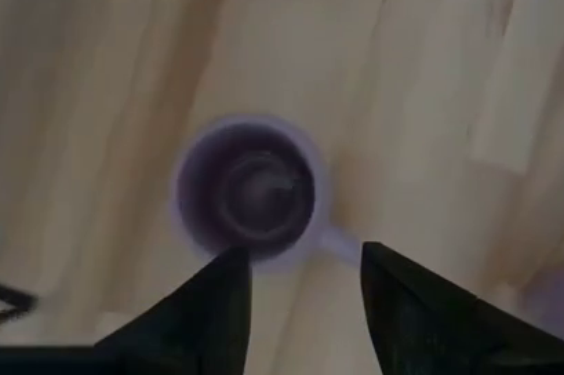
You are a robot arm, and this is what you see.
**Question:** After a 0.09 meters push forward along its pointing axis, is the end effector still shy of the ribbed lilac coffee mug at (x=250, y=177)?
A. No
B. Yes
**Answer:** B

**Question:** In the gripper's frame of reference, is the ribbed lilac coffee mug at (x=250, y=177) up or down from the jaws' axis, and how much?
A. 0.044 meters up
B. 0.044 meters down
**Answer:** B

